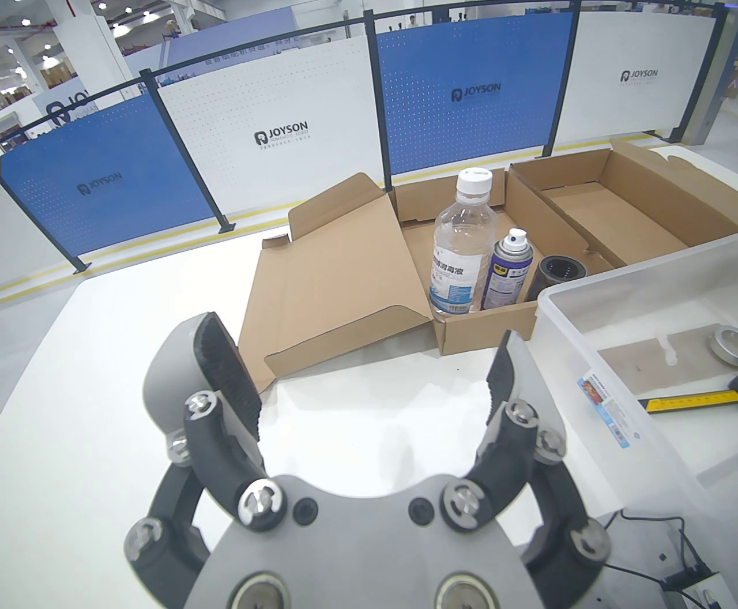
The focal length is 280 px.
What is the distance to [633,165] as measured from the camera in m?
0.453

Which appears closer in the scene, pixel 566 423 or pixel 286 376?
pixel 566 423

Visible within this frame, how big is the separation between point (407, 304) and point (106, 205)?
299.4cm

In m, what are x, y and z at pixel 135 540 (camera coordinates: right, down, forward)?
(-0.055, 0.054, 0.061)

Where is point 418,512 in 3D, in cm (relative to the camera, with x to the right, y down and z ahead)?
(1.2, 4.4, 6.0)

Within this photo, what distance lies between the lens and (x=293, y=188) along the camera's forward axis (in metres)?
2.341

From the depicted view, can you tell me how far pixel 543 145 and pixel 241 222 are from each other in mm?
2728

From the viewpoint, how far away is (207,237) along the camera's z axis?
2.330m

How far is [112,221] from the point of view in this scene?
7.406ft

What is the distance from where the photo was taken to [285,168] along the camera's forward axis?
7.242 feet

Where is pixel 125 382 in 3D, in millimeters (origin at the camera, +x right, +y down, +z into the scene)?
(-346, 96, 385)

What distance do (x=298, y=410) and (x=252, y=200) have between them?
2.480 m

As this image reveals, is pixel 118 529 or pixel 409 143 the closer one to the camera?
pixel 118 529

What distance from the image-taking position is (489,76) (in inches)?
75.31

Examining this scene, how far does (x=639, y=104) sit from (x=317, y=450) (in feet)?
11.803

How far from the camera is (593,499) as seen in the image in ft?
0.731

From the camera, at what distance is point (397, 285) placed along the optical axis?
34.3cm

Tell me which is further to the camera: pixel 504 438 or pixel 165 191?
pixel 165 191

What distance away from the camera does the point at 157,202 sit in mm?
2210

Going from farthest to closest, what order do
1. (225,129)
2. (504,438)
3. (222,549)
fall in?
(225,129) > (504,438) > (222,549)

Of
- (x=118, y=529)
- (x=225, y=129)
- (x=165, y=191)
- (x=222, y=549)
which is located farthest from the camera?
(x=165, y=191)

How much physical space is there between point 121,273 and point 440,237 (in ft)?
2.230

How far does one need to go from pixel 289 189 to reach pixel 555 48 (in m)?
2.254
